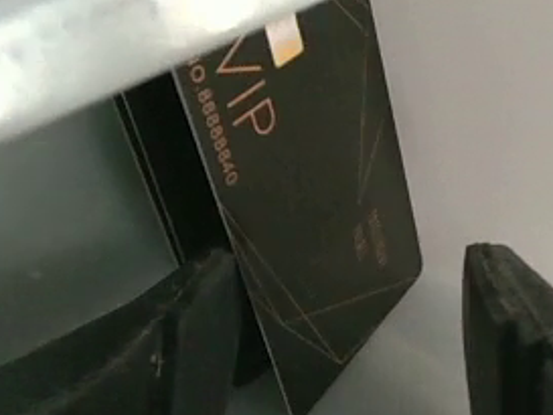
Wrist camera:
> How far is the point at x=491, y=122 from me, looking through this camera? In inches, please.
roughly 5.7 inches
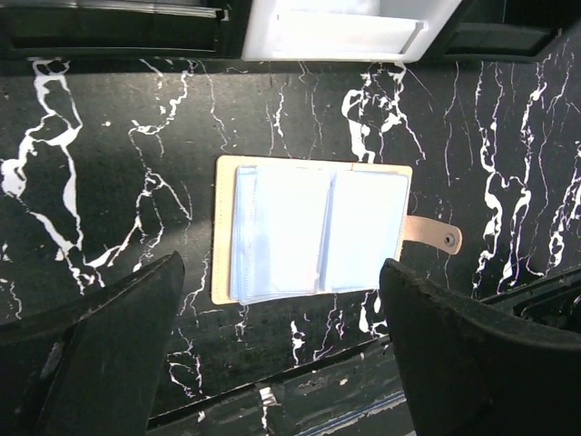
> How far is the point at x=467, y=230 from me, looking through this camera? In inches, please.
roughly 13.1 inches
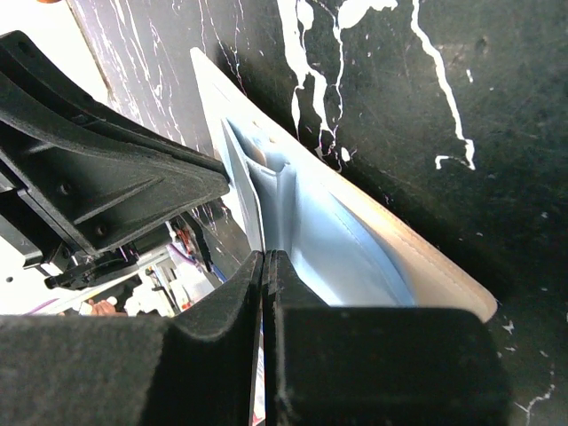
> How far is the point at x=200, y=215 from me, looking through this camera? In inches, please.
roughly 13.4 inches
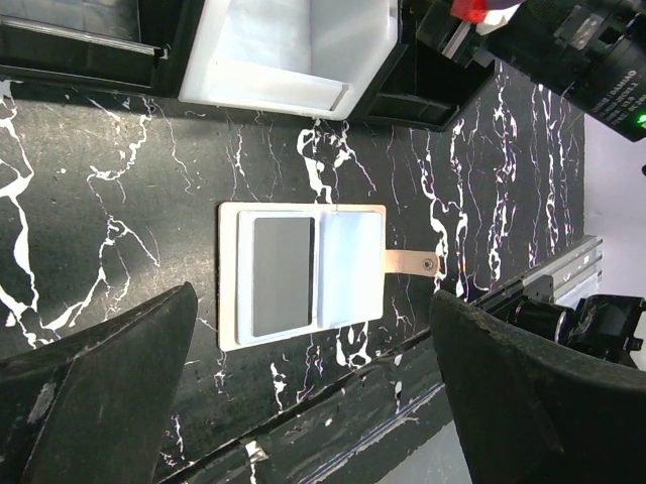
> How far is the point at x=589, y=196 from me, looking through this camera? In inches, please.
roughly 25.9 inches
